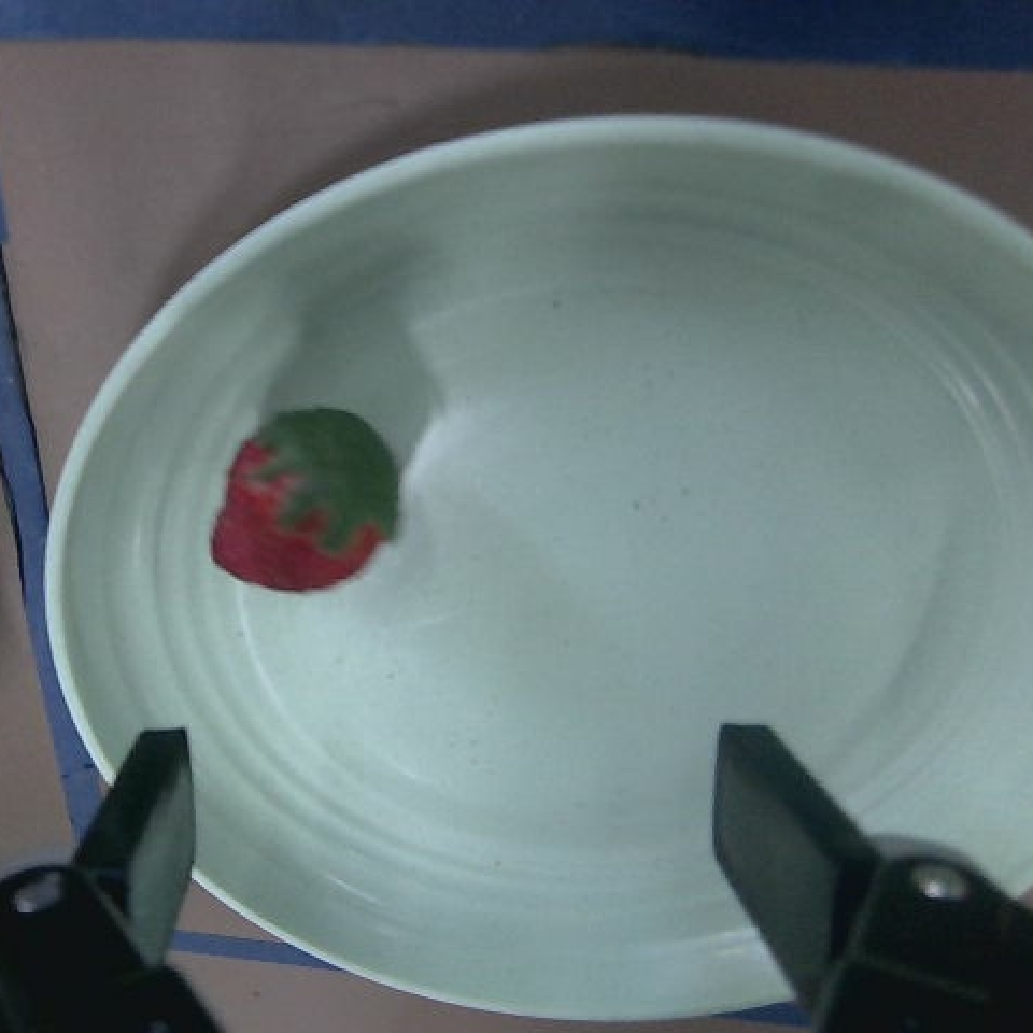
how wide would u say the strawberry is 0.032m
